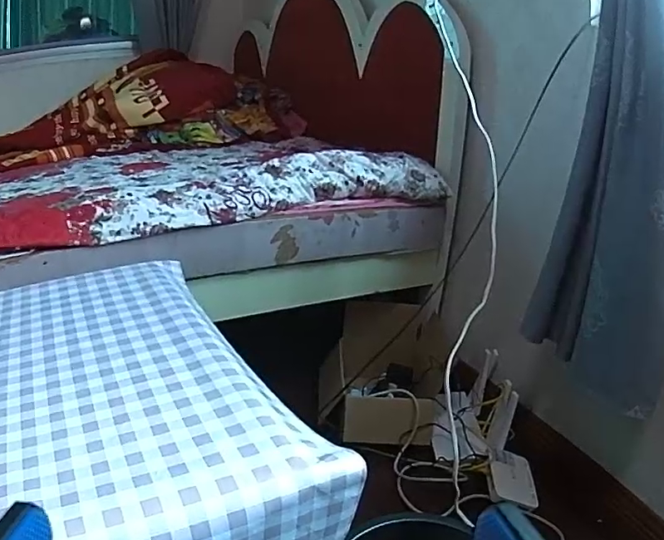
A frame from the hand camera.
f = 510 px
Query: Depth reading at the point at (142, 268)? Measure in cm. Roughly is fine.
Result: 74
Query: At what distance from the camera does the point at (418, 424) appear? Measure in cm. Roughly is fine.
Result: 103
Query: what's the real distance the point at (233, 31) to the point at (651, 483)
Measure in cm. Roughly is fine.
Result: 230
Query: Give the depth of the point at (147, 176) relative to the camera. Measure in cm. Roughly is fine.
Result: 107
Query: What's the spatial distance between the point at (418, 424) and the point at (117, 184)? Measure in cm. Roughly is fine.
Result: 80
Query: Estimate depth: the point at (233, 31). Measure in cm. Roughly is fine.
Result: 217
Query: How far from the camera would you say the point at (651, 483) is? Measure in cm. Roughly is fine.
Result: 80
